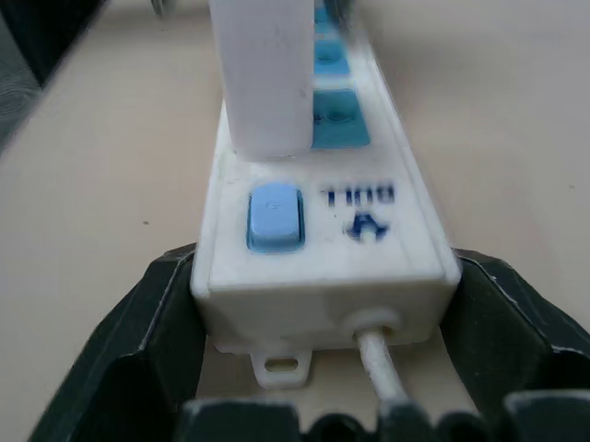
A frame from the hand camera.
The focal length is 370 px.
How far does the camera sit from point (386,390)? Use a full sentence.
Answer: In this image, the depth of point (386,390) is roughly 0.074 m.
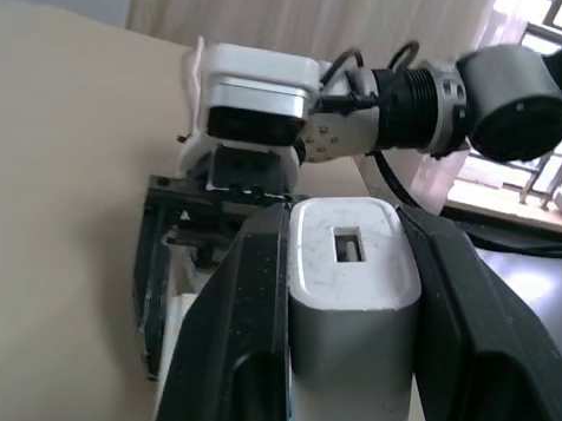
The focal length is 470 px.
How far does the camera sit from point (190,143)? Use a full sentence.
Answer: In this image, the depth of point (190,143) is roughly 0.242 m.
